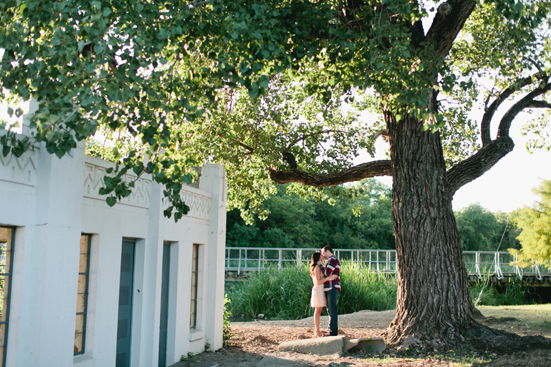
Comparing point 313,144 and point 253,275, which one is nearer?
point 313,144

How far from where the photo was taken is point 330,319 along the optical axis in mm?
9547

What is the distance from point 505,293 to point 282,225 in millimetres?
30493

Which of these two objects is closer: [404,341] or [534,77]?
[404,341]

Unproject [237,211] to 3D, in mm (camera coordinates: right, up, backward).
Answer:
(-3631, -2731, -46094)

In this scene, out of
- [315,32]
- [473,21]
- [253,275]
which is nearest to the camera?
[315,32]

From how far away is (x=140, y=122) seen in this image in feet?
15.8

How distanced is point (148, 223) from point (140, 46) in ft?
10.3

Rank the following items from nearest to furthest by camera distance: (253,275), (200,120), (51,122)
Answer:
(51,122) → (200,120) → (253,275)

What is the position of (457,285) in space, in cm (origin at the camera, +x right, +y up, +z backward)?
(345, -193, -902)

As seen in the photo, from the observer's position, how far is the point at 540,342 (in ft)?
28.1

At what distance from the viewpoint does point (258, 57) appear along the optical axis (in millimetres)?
5191

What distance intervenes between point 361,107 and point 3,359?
41.2 feet

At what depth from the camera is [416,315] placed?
891cm

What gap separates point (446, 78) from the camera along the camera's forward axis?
6941 mm

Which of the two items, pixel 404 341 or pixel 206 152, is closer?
pixel 404 341

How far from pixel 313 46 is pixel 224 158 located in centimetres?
696

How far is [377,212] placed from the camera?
57250mm

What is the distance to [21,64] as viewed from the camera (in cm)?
478

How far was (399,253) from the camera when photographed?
9.42 m

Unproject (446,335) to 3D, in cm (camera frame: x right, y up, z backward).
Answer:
(308, -274, -859)

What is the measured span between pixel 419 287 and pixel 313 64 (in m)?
4.58

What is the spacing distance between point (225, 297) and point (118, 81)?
13167 mm
